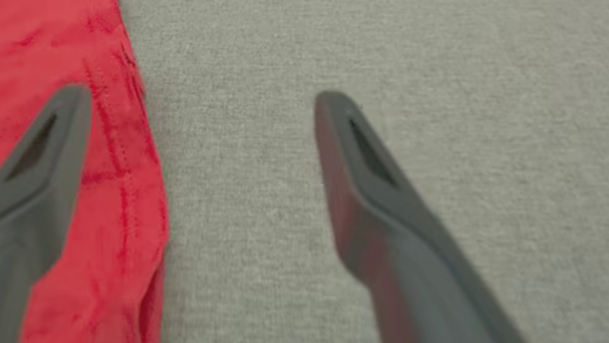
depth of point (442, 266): 8 centimetres
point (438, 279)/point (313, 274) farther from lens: point (313, 274)
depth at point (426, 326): 7 centimetres
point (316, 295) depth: 19 centimetres
